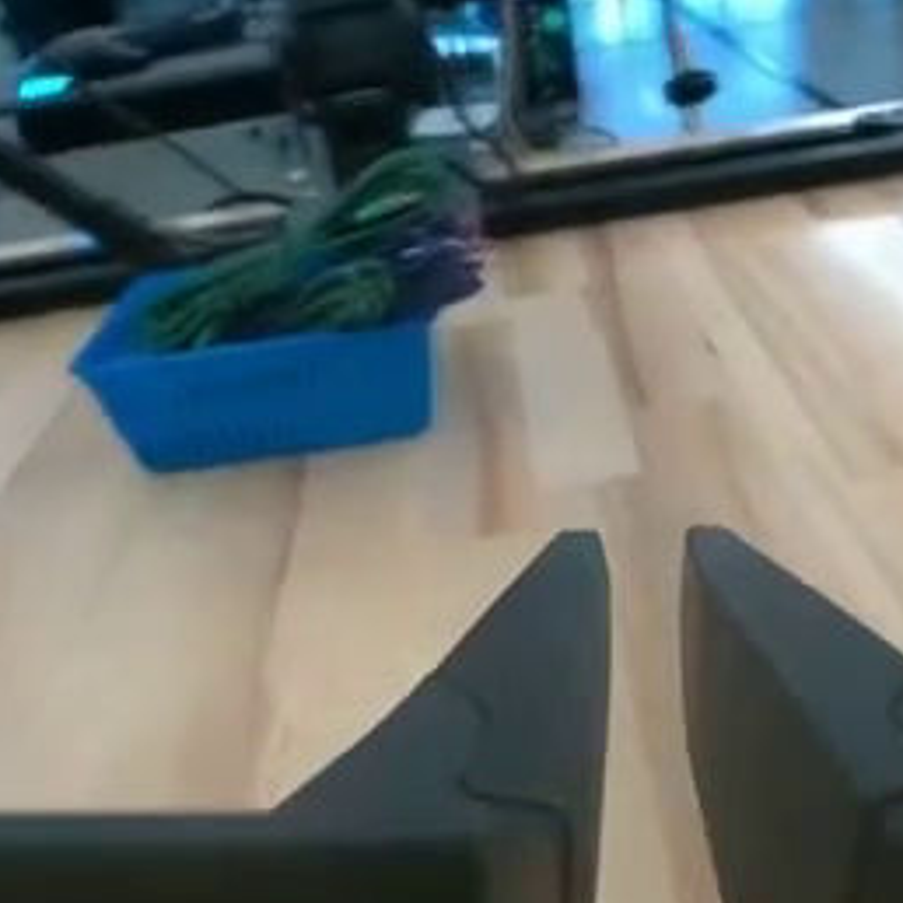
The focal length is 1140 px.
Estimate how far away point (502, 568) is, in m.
0.39
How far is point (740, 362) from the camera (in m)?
0.51
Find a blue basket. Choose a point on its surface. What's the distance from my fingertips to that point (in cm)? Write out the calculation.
Where the fingertips would meet: pixel (652, 573), depth ≈ 10.9 cm
Blue basket: pixel (295, 393), depth ≈ 46.6 cm
Forward = object depth − fingertip depth = 46.6 − 10.9 = 35.7 cm
Right of the fingertips ≈ -11.2 cm
Down from the fingertips ≈ -1.3 cm
Total distance = √(forward² + right² + down²) = √(35.7² + (-11.2)² + (-1.3)²) = 37.4 cm
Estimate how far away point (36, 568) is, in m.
0.43
